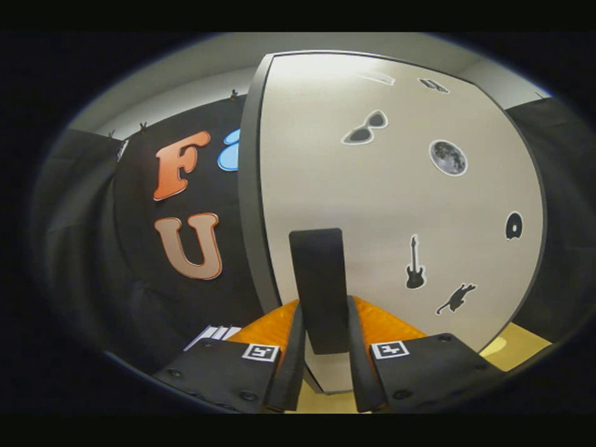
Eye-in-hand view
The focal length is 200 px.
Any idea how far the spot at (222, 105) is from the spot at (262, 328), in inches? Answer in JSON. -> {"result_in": 37.6}
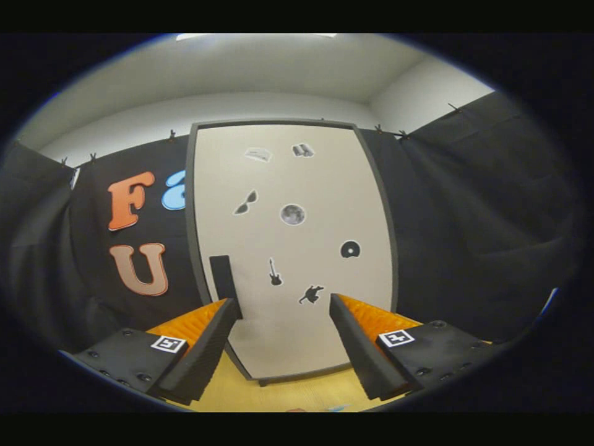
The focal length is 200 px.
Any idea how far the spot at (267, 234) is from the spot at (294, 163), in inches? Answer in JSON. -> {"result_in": 7.0}
